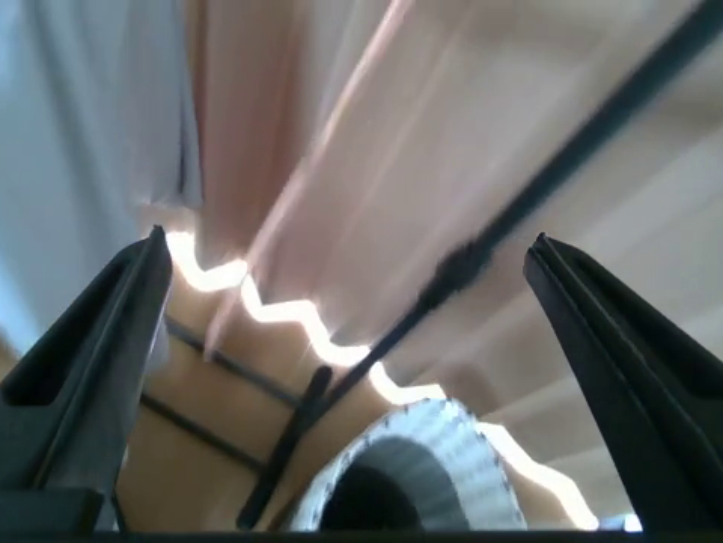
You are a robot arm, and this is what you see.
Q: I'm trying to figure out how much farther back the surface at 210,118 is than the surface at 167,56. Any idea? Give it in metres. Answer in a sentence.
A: The depth of the surface at 210,118 exceeds that of the surface at 167,56 by 0.186 m.
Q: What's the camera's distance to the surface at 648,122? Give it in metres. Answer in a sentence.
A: The surface at 648,122 is at a depth of 0.516 m.
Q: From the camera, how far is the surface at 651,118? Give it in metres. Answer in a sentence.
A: Seen from the camera, the surface at 651,118 lies at a depth of 0.510 m.
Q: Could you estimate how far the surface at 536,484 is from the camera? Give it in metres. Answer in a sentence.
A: The camera sees the surface at 536,484 at a depth of 1.208 m.
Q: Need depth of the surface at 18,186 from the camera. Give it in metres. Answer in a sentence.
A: Along the camera's viewing axis, the surface at 18,186 is 0.326 m out.
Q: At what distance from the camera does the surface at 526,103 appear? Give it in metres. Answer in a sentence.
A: The distance from the camera to the surface at 526,103 comes out to 0.530 m.
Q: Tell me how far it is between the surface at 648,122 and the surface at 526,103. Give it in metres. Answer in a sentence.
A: The distance separating the surface at 648,122 and the surface at 526,103 is roughly 0.119 m.
